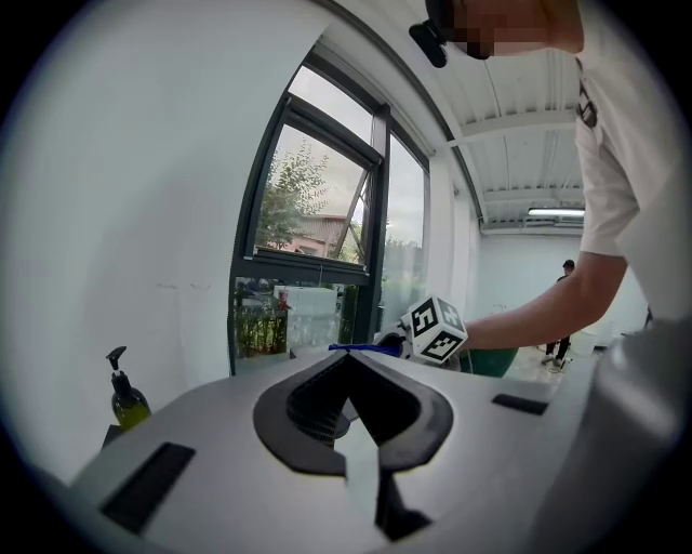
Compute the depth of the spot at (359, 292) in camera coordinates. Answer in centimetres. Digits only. 104.2
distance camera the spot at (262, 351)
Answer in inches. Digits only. 39.9
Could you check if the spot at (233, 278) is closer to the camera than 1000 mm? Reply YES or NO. YES
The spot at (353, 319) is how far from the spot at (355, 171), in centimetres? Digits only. 97.9
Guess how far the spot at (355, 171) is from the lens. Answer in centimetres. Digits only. 94.9
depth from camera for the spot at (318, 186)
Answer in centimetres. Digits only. 80.4
